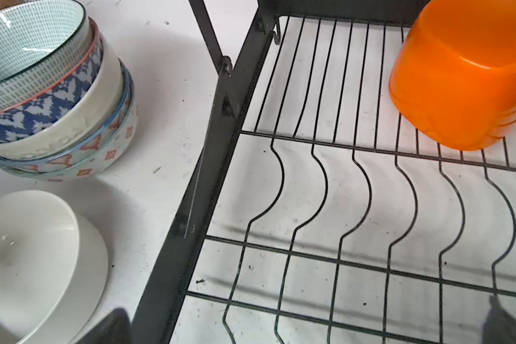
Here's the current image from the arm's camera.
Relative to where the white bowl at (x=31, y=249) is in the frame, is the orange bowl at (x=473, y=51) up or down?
Up.

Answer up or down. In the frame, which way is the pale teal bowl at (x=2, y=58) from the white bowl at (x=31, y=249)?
Up.

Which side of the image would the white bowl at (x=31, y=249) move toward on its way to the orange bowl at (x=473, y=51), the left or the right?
Right.

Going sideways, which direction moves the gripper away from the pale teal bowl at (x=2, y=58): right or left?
Right.

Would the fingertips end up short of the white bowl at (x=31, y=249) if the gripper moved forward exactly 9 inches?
No.

